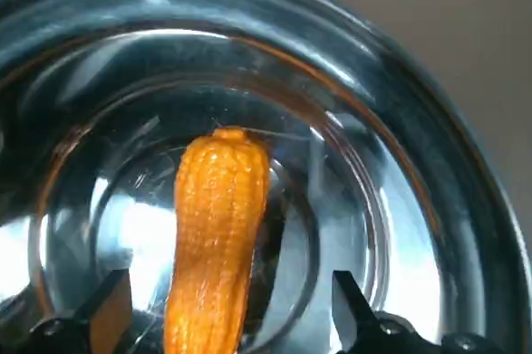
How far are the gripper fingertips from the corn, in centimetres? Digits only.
2.5
